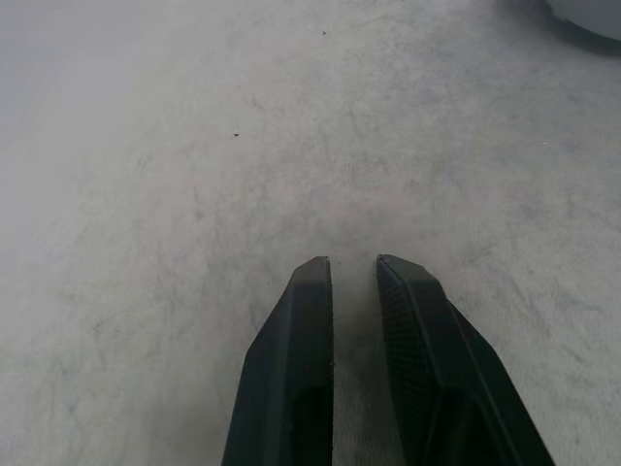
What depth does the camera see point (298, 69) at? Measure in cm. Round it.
approximately 16 cm
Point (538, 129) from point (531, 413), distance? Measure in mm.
approximately 77 mm
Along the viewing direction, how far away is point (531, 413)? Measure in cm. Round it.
approximately 8 cm
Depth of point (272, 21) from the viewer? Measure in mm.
approximately 187 mm
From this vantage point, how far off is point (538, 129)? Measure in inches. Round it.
approximately 4 in
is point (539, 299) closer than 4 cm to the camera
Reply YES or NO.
NO
